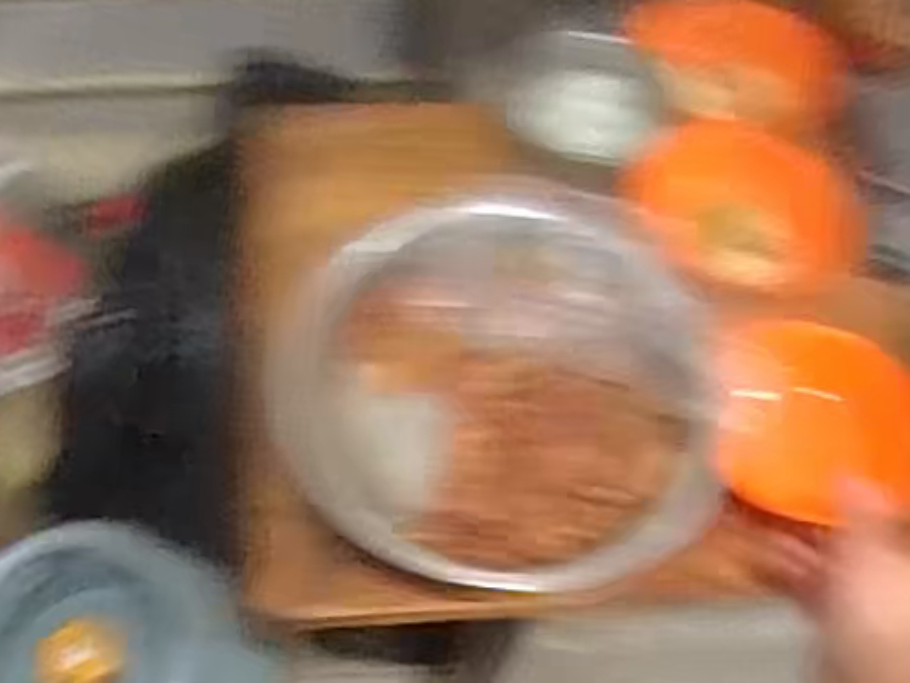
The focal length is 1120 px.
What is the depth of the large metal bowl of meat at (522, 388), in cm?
74.0
